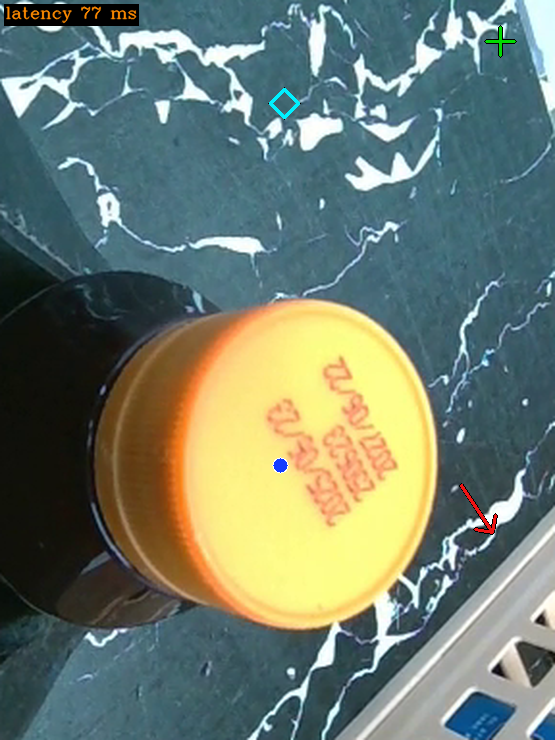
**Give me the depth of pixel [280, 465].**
0.07 metres

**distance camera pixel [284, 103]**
0.19 metres

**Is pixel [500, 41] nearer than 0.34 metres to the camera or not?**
yep

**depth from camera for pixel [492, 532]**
0.23 metres

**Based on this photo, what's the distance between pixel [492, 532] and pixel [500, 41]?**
0.14 metres

